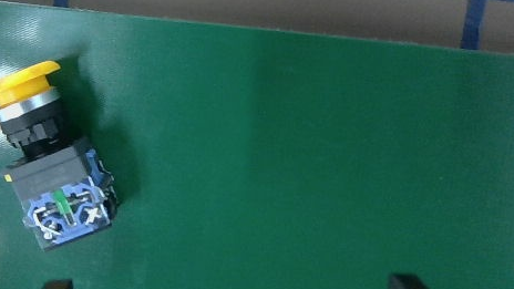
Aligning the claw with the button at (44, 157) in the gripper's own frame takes 8 cm left and 2 cm up.
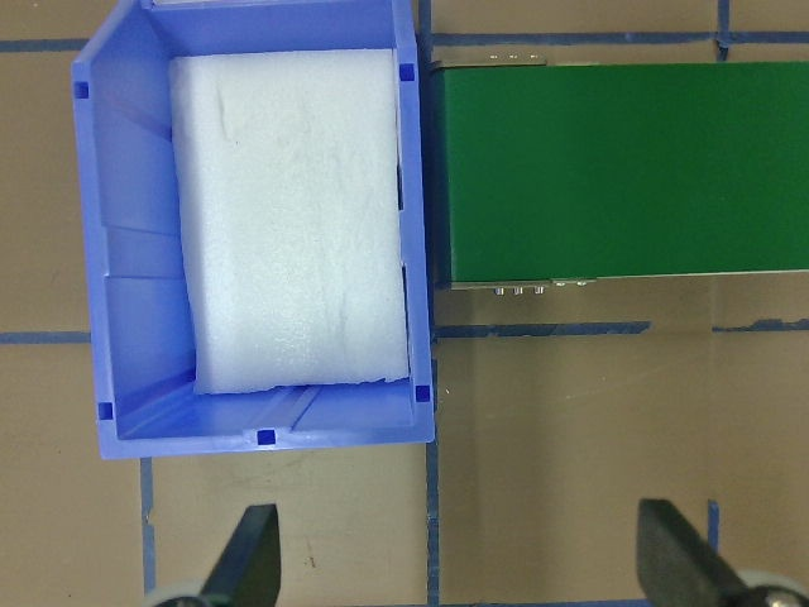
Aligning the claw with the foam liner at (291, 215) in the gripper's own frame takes 10 cm left and 9 cm up.
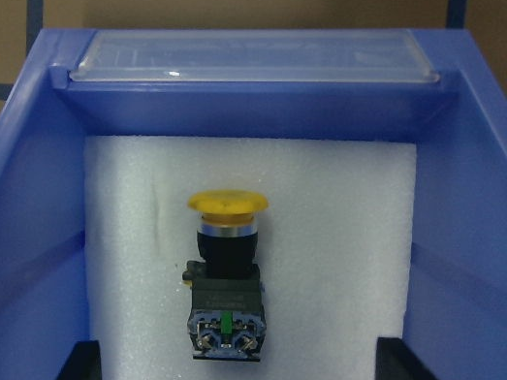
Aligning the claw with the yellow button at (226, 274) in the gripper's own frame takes 0 cm left and 1 cm up.
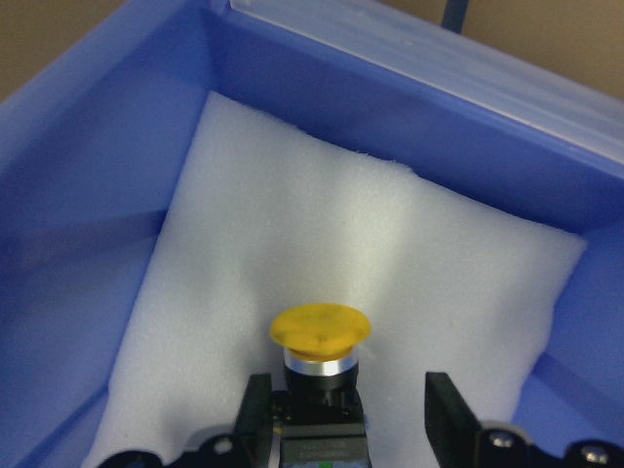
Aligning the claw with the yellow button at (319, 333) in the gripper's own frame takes 1 cm left and 2 cm up.
